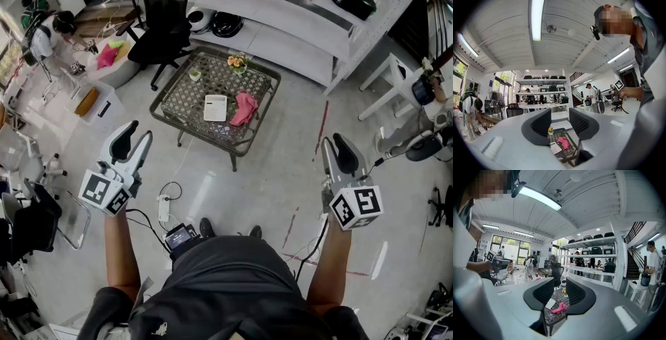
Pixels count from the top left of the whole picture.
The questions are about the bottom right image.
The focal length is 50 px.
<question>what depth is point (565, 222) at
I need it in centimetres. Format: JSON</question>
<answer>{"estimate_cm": 206}</answer>
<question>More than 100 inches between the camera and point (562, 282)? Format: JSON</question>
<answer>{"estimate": false}</answer>
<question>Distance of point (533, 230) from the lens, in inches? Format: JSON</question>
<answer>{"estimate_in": 102}</answer>
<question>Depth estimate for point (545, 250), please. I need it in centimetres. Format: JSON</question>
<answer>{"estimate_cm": 505}</answer>
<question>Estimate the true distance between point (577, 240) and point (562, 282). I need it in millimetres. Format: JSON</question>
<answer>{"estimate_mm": 1759}</answer>
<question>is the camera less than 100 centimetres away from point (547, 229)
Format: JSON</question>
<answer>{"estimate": false}</answer>
